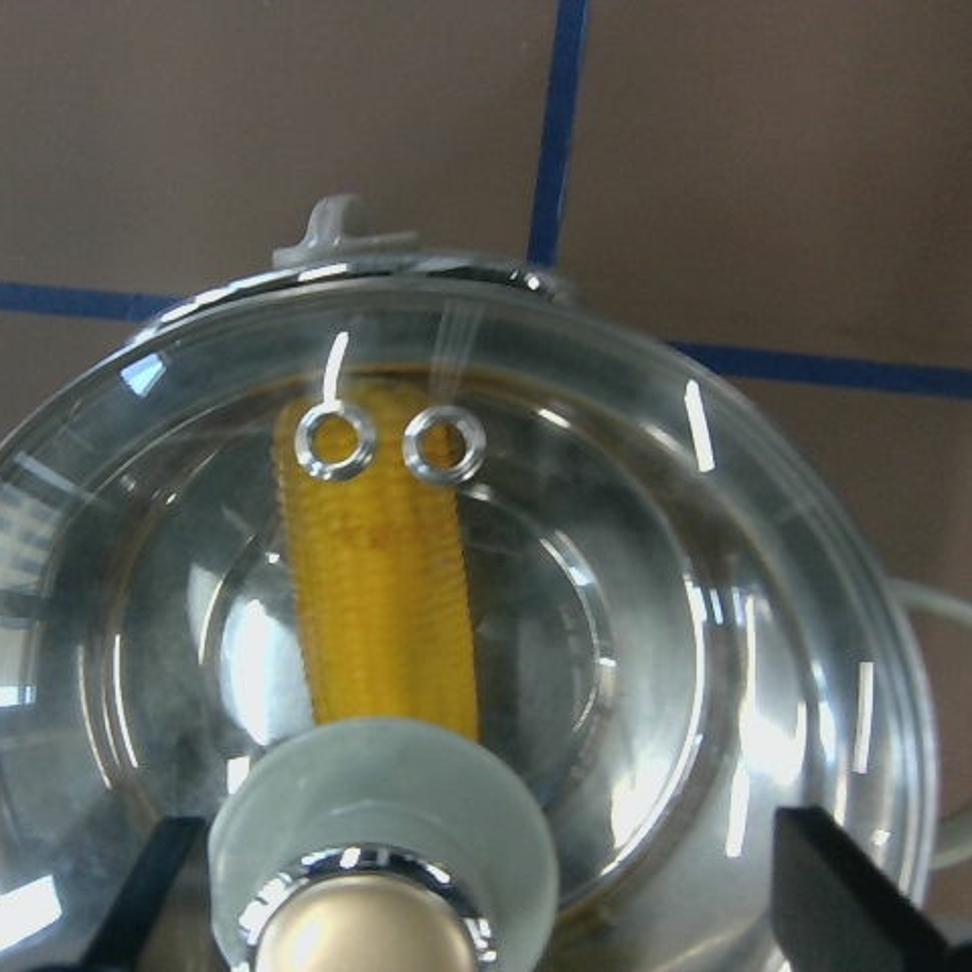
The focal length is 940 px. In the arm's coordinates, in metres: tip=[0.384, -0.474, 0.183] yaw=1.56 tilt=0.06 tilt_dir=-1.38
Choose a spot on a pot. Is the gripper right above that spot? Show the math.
Pot: at (397, 572)
Going straight down, the gripper lands at: (483, 783)
Gap right in the image ≈ -0.021 m
Gap up in the image ≈ 0.028 m
Image right, in the arm's axes = (cos(yaw), sin(yaw)) = (cos(1.56), sin(1.56)) = (0.011, 1.000)
Image up, in the arm's axes = (-sin(yaw), cos(yaw)) = (-1.000, 0.011)
Move = gap right × image right + gap up × image up = -0.021 × (0.011, 1.000) + 0.028 × (-1.000, 0.011) = (-0.028, -0.021) m
Target = tip + move = (0.384, -0.474) + (-0.028, -0.021) = (0.356, -0.495) m
Distance to move = √((-0.028)² + (-0.021)²) = 0.035 m
Lined up (within 0.02 m)? 0.035 ≥ 0.02, so no
